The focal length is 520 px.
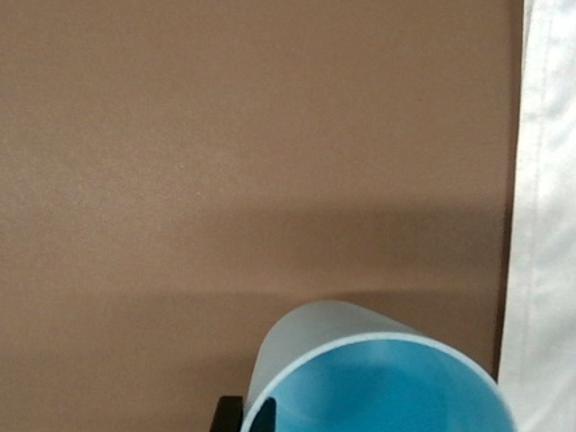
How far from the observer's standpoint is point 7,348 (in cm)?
23.6

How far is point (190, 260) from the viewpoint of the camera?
0.780 ft

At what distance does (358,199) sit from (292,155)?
0.04 meters

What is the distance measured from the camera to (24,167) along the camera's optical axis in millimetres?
236

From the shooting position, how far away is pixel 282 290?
9.40 inches

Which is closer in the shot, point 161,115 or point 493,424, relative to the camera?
point 493,424

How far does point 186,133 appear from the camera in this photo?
0.24m

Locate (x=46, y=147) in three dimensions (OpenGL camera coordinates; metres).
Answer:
(-0.111, 0.031, -0.236)

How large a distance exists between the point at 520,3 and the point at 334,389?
0.19 meters

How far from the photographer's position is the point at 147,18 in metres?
0.24

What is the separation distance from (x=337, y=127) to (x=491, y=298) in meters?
0.11

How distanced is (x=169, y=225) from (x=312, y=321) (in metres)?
0.09

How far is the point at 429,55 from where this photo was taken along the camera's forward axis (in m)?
0.24

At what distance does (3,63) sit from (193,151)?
0.10 meters

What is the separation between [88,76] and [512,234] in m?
0.21

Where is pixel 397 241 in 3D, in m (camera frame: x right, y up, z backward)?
(0.050, -0.012, -0.240)

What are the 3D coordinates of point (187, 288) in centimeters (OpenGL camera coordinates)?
(-4.6, -3.4, -23.8)

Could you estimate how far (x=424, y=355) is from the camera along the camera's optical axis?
7.61 inches

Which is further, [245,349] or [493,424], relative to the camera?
[245,349]

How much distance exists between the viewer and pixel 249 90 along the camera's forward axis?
9.38 inches
